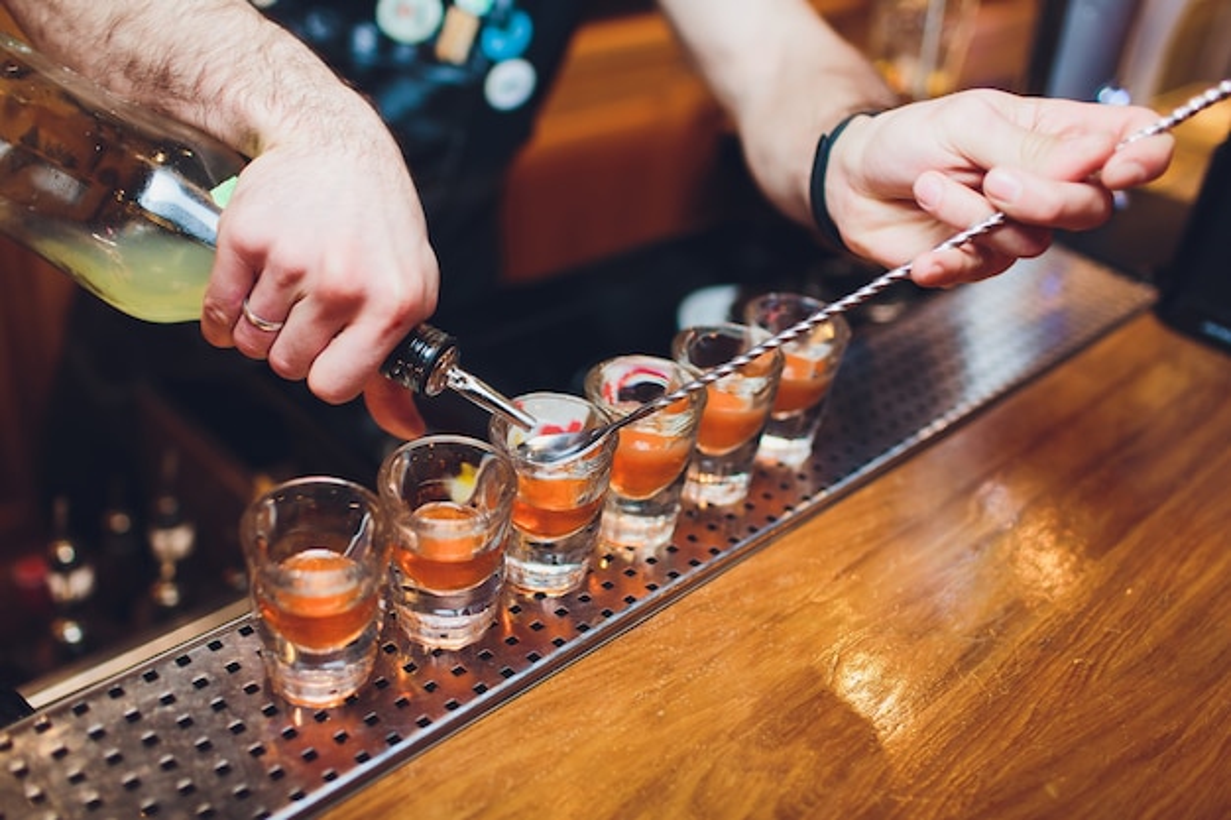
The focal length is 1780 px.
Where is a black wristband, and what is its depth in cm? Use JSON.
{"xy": [820, 181], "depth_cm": 74.9}
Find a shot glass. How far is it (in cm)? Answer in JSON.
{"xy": [317, 585], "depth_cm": 54.6}
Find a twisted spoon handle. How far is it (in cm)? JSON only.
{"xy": [901, 274], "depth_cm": 63.3}
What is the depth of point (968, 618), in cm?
63.5
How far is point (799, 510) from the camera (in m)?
0.68
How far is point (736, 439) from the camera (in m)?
0.66
